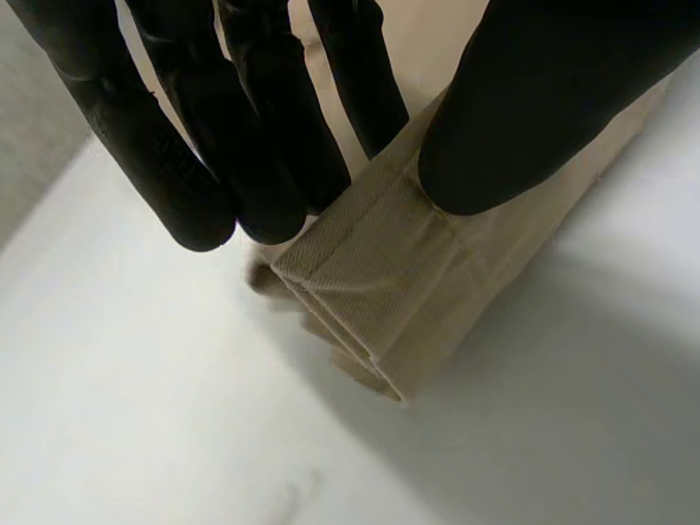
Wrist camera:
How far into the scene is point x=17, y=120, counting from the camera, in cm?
That's 57.7 centimeters.

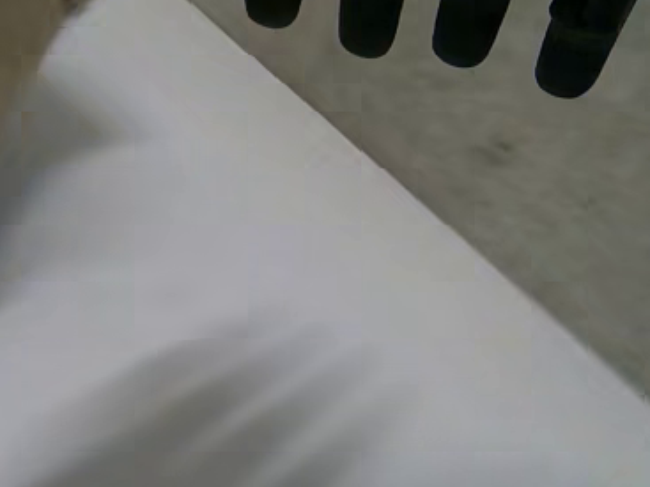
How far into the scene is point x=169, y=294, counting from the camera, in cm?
That's 32.4 centimeters.

